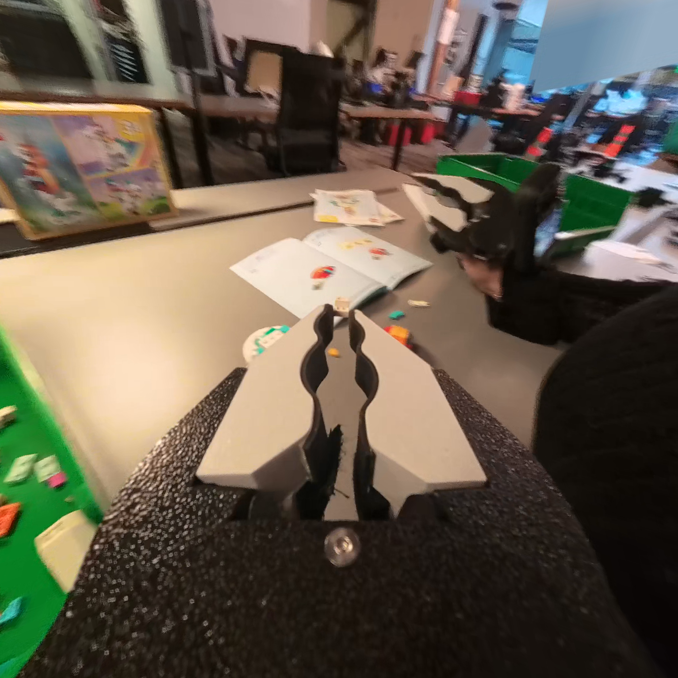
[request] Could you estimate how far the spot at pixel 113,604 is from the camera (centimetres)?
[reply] Approximately 4.5 cm.
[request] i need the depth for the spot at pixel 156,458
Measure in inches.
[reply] It's roughly 2.7 in from the lens.
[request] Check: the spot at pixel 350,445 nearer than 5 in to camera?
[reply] no
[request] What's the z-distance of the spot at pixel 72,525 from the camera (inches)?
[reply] The depth is 6.1 in.
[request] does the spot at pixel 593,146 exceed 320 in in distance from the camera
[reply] no
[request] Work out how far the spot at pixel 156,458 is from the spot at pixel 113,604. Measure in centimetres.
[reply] approx 2.7 cm
